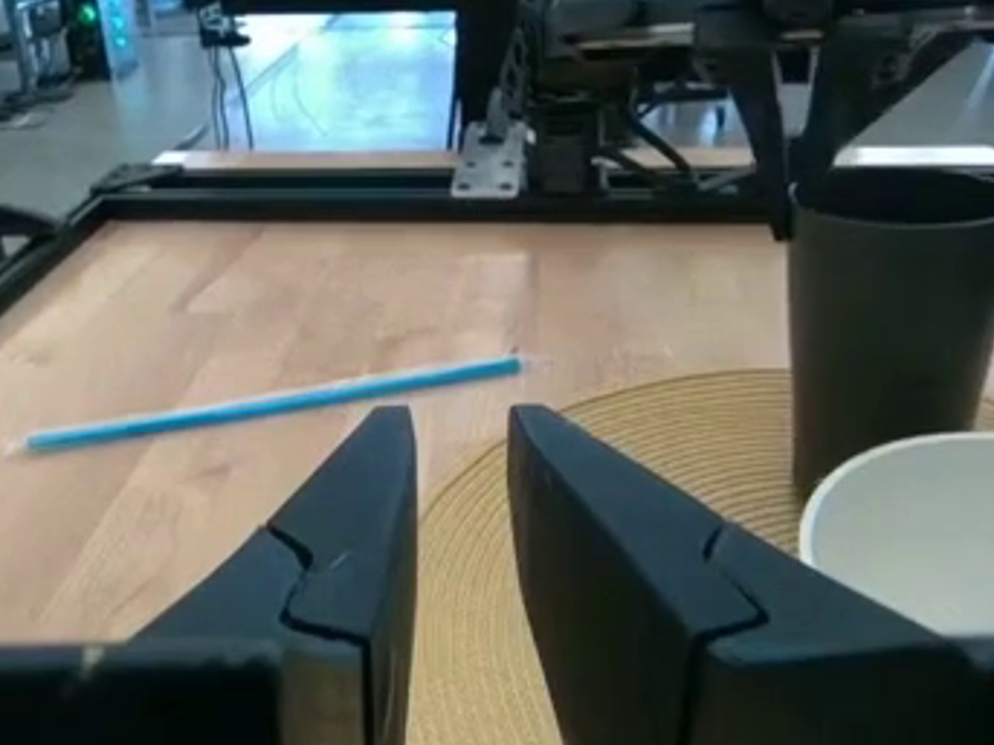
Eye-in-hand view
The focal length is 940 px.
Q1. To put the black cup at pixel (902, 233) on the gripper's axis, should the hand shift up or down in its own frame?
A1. down

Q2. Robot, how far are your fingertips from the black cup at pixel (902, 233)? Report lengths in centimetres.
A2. 26.6 cm

